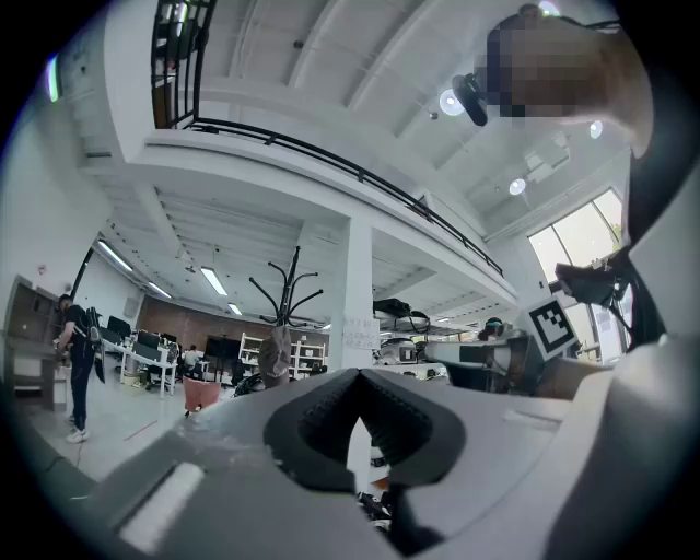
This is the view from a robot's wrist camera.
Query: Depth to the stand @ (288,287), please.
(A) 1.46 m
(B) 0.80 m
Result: B
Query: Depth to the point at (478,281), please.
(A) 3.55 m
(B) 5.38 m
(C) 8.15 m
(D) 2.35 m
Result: D
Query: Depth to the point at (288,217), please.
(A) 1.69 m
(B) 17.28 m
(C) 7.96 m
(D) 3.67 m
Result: A
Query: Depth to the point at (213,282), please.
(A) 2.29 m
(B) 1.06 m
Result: A
